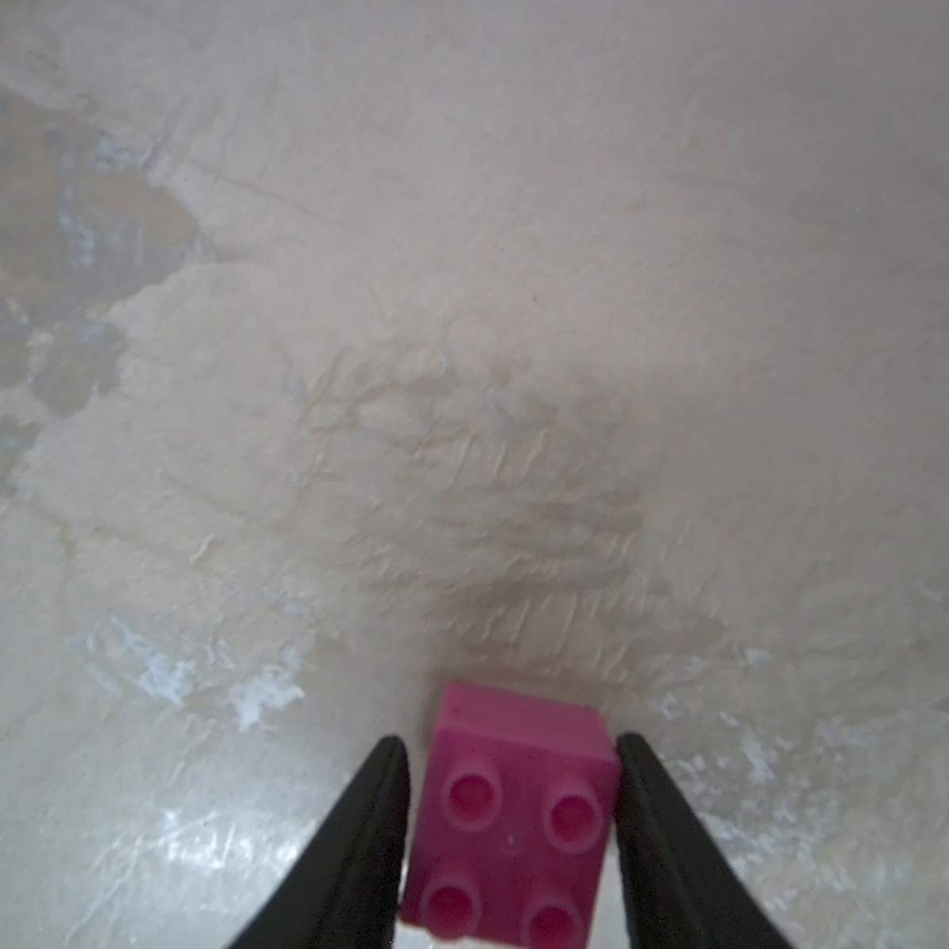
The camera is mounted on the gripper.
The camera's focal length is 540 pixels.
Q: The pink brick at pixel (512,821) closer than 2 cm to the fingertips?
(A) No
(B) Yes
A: B
